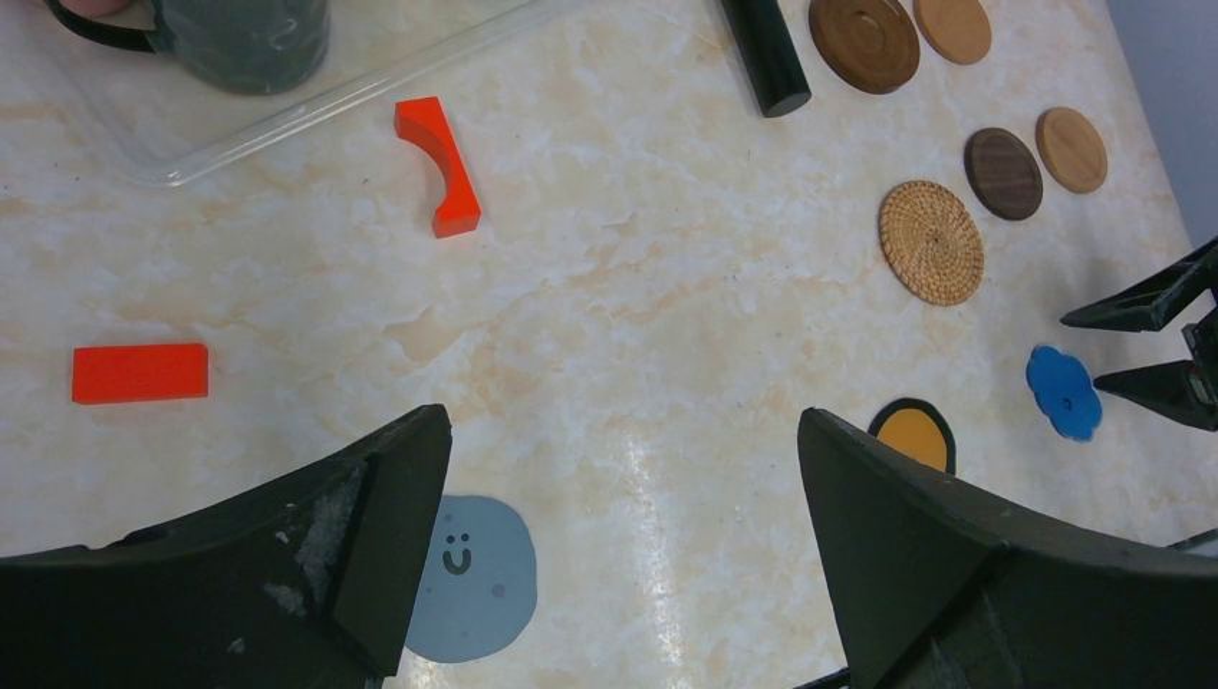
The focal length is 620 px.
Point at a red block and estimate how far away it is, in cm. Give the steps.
Position in the image: (140, 373)
Opposite edges: (138, 345), (141, 401)
Size in the image = √((141 - 138)² + (401 - 345)²) = 56 px
Real size ≈ 2.6 cm
Distance = focal length × real size / size in the image = 620 × 2.6 / 56 = 28.8 cm
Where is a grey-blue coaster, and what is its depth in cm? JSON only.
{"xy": [474, 574], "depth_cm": 32.9}
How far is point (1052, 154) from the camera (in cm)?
58.7
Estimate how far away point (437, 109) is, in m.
0.354
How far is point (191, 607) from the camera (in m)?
0.062
